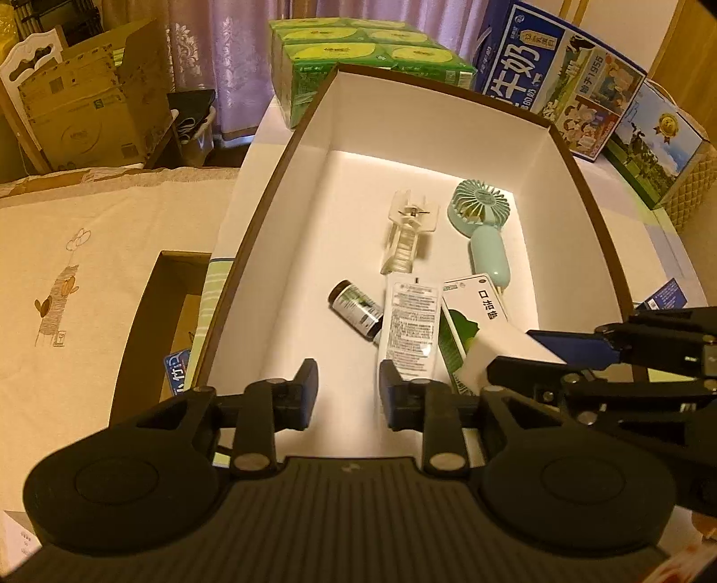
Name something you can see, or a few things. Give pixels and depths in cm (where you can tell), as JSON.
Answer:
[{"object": "green spray carton", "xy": [475, 309], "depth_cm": 25.0}, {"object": "white box", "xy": [287, 215]}, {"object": "small dark bottle", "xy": [356, 307], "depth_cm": 24.9}]

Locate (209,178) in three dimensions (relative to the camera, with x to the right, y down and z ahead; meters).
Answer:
(-0.336, -0.247, 0.708)

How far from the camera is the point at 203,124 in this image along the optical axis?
1193 mm

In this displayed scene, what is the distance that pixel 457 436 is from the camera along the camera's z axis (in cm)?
6.9

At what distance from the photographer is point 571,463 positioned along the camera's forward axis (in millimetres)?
49

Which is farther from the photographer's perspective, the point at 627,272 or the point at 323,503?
the point at 627,272

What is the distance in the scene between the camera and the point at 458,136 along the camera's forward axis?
1.091 feet

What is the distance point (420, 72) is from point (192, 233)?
0.514m

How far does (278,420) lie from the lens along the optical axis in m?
0.101

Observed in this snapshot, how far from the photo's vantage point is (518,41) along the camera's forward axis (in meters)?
0.326

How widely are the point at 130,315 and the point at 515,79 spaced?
75.1cm

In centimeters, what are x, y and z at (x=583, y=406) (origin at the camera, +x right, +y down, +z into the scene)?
(8.7, 4.7, 9.8)

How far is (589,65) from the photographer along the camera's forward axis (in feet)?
1.063

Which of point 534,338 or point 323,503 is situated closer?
point 323,503

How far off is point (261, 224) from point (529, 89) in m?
0.466

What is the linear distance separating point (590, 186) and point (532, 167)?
218mm

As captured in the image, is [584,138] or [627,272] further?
[584,138]

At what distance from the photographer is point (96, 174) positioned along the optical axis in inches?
27.54
